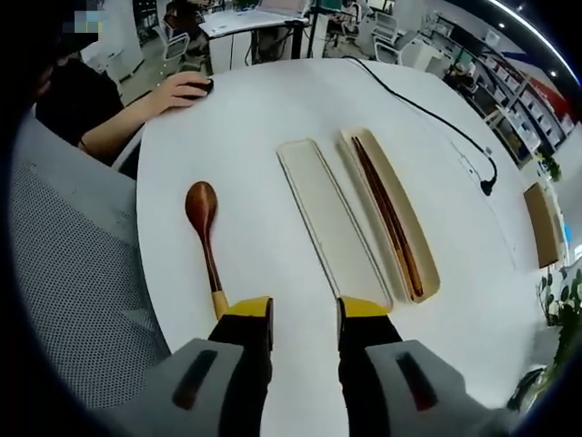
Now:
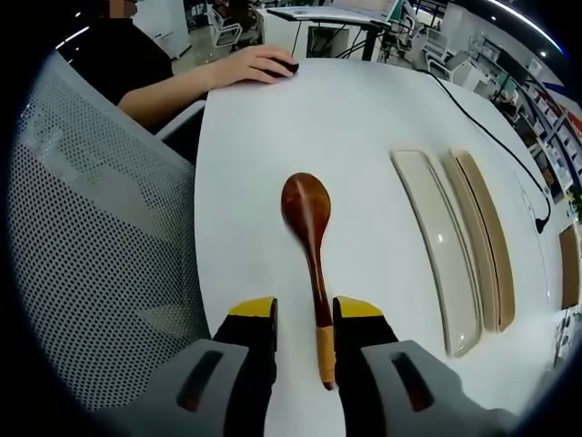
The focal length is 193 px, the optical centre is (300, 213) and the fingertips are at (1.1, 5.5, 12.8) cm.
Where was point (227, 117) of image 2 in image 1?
[157, 145]
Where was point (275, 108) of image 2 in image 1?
[190, 130]
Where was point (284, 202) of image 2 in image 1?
[186, 207]
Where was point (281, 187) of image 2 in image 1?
[187, 195]
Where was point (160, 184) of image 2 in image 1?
[117, 206]
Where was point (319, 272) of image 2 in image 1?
[210, 253]
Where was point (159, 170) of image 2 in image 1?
[116, 195]
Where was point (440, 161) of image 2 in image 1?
[335, 144]
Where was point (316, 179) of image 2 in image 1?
[208, 185]
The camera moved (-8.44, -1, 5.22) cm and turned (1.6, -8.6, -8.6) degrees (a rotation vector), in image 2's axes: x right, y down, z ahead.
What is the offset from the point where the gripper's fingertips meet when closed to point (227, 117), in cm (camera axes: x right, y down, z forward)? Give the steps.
Same point in image 1: (157, 145)
Lens distortion: too large to triangulate
Estimated depth: about 22.2 cm
Right of the camera: about -9.8 cm
Down from the camera: about -12.7 cm
Offset = (right, down, depth) - fingertips = (-9.8, -12.7, 22.2) - (1.1, 5.5, 12.8) = (-10.9, -18.2, 9.4) cm
Between the fingers? no
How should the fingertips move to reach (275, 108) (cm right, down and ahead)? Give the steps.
Same point in image 1: (190, 130)
Lens distortion: too large to triangulate
Estimated depth: about 23.0 cm
Right of the camera: about -3.5 cm
Down from the camera: about -14.0 cm
Offset = (right, down, depth) - fingertips = (-3.5, -14.0, 23.0) - (1.1, 5.5, 12.8) = (-4.6, -19.5, 10.2) cm
Between the fingers? no
